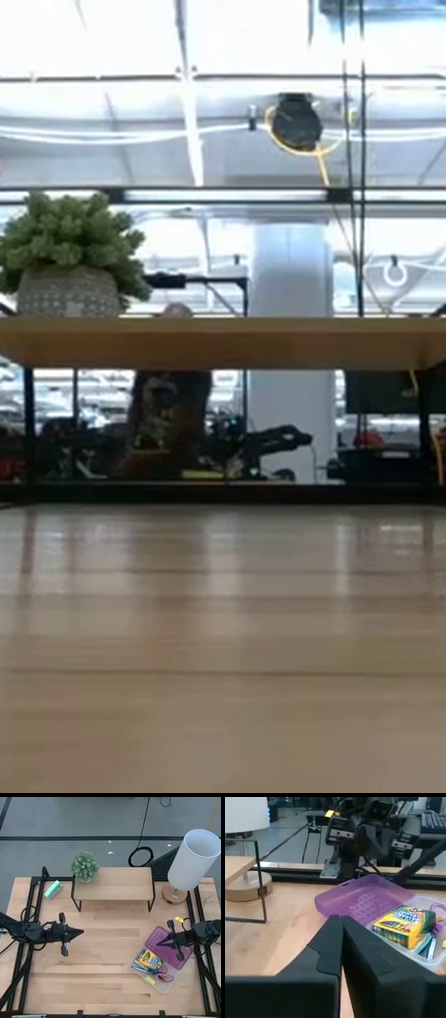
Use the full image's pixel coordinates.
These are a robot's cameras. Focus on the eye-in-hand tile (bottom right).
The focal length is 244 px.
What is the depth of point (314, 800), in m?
1.187
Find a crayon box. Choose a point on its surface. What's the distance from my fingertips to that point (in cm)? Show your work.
Where the fingertips would meet: at (341, 927), depth ~ 11.0 cm
Crayon box: at (402, 925), depth ~ 42.4 cm
Ahead = object depth - fingertip depth = 42.4 - 11.0 = 31.4 cm
Right of the fingertips ~ 13.5 cm
Down from the fingertips ~ 5.3 cm
Distance = sqrt(ahead**2 + right**2 + down**2) = sqrt(31.4**2 + 13.5**2 + 5.3**2) = 34.6 cm
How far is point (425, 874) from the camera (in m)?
0.731
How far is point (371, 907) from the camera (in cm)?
55.6
